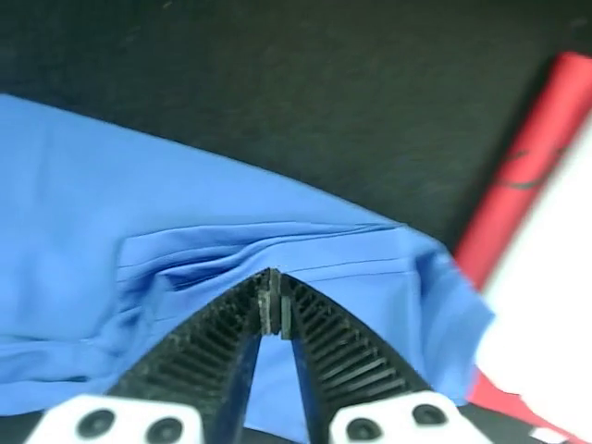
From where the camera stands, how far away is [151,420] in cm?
7.4

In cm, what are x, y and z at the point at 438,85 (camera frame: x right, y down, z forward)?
(6.5, -5.7, 18.4)

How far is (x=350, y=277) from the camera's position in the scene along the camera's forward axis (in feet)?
0.589

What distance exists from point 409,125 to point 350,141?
0.089ft

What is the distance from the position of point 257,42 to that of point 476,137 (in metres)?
0.105

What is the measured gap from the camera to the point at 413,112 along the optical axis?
18.6 cm

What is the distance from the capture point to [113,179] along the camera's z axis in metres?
0.185

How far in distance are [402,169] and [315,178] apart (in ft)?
0.129

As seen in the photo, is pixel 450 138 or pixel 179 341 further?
pixel 450 138

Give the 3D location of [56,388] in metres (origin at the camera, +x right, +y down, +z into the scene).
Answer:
(-0.102, 0.075, 0.184)

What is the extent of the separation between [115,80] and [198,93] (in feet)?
0.118

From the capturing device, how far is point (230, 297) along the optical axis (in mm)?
117

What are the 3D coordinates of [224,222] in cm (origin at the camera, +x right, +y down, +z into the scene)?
(-3.0, 0.3, 18.7)

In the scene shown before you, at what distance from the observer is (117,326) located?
0.185 meters

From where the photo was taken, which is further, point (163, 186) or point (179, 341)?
point (163, 186)

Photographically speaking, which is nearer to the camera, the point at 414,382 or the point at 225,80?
the point at 414,382

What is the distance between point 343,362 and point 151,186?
0.127m

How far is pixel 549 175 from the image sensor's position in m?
0.183

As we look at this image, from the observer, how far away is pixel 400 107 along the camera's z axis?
7.31 inches

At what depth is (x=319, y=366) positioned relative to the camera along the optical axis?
0.300 feet

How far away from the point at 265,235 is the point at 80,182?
84mm
